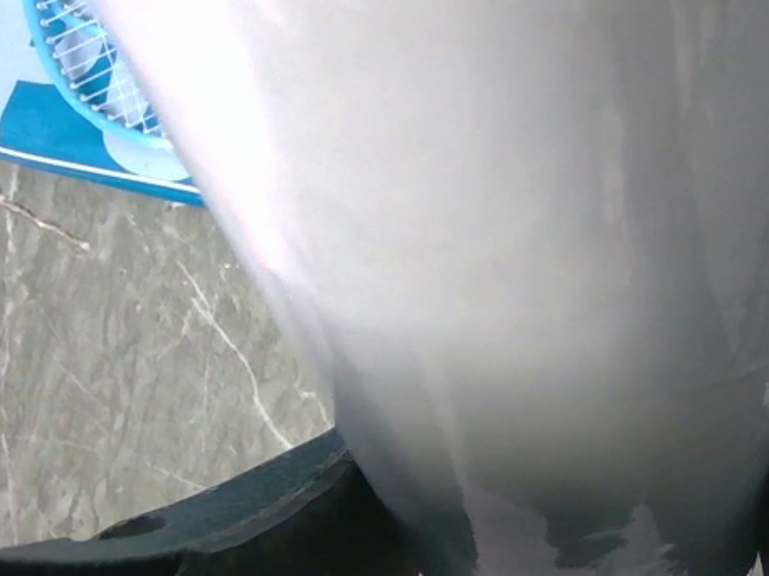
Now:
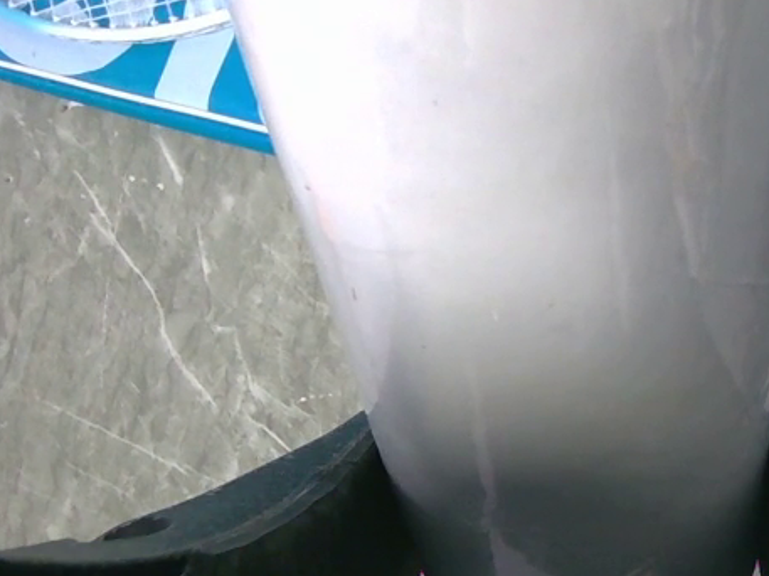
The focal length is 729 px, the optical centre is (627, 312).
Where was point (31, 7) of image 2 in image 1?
[143, 126]
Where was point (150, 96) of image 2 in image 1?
hidden
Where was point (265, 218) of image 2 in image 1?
hidden
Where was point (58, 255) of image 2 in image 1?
[164, 336]
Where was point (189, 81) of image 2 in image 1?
hidden
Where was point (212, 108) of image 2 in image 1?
hidden
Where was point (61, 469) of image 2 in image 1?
hidden
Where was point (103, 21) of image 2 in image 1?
hidden
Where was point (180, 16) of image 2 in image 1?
hidden
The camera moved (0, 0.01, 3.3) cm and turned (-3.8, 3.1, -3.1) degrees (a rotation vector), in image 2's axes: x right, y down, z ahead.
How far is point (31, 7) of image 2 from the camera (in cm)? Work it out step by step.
Match in image 1: (143, 126)
Lens distortion: too large to triangulate
Depth by eye ≈ 32.9 cm
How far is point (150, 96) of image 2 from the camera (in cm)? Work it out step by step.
Match in image 1: hidden, so can't triangulate
Depth by eye ≈ 31.5 cm
